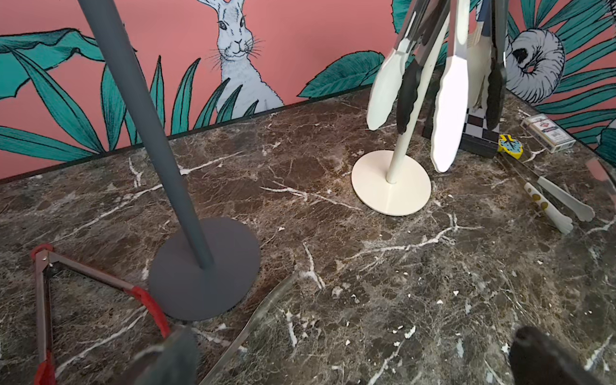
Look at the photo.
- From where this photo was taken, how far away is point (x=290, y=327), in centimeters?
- About 41.6 cm.
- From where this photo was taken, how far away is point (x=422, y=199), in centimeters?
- About 52.6 cm.
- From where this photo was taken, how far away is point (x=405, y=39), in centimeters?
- About 31.9 cm.
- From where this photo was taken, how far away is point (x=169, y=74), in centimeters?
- About 58.2 cm.
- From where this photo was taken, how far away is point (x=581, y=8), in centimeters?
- About 59.0 cm.
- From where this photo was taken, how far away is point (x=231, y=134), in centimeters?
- About 63.0 cm.
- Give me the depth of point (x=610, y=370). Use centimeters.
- About 36.9 cm.
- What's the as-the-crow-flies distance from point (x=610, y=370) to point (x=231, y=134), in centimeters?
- About 65.2 cm.
